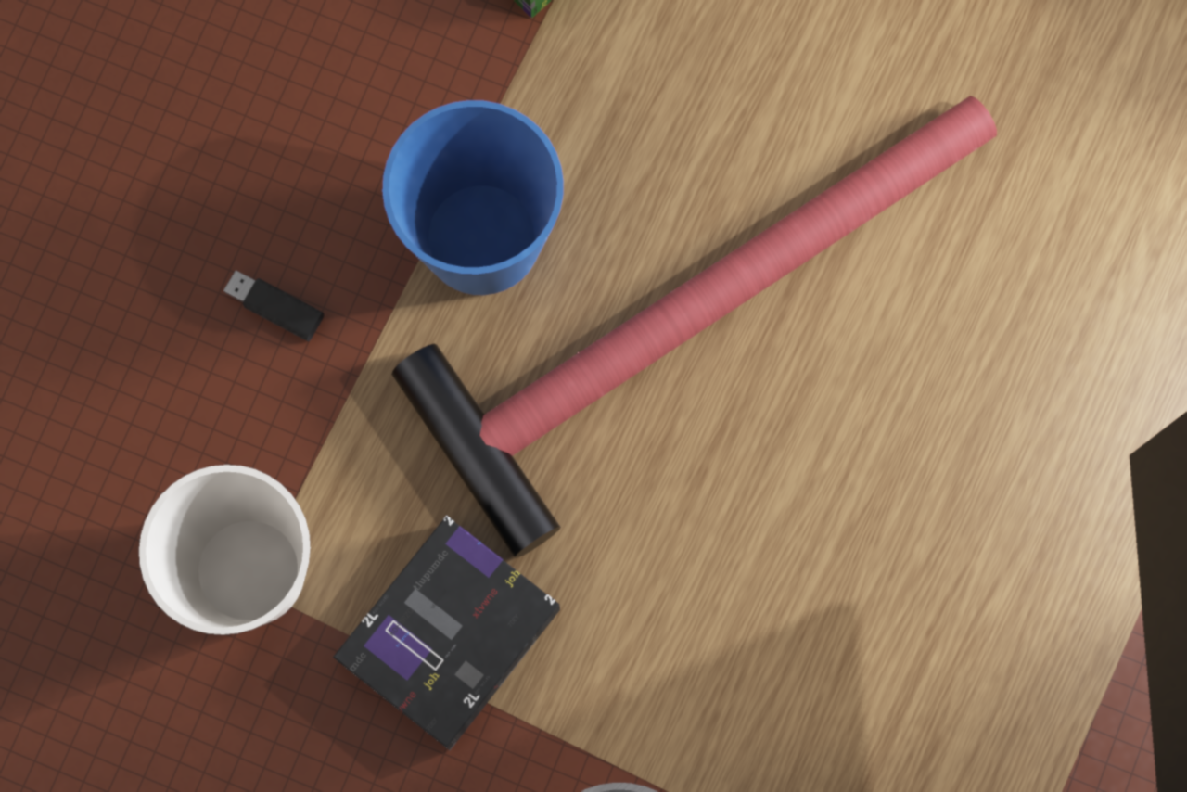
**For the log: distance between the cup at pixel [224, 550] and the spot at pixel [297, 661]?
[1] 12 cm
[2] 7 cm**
2

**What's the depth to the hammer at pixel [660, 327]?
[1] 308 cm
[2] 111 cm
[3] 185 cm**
2

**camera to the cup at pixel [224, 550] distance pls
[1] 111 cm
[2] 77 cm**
1

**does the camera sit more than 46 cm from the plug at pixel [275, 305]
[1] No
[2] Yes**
2

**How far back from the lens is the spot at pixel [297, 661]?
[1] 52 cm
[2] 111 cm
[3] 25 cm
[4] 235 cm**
2

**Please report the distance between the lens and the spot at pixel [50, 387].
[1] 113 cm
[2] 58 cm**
1

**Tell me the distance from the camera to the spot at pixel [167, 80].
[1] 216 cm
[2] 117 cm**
2

